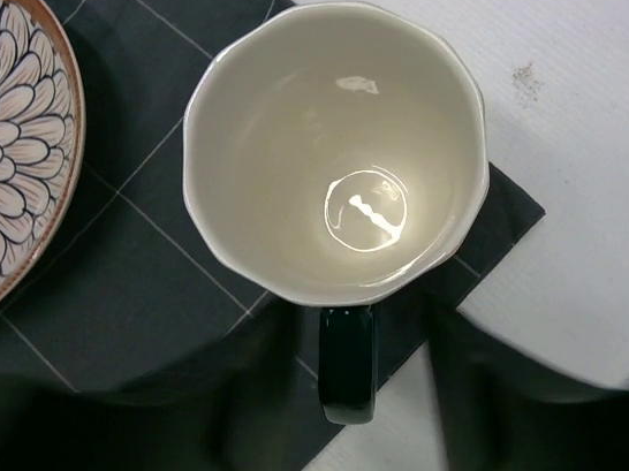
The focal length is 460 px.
how much further forward from the jaw tips to the mug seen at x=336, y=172
[inches] Just the number.
1.1
Determine the axial distance between the fingertips and the plate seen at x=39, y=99. [inches] Just the number.
5.1
Does reaching the plate mean moving the hand left or right?
left
Which direction and how far sideways to align the fingertips with the mug? [inches]
left 0.3
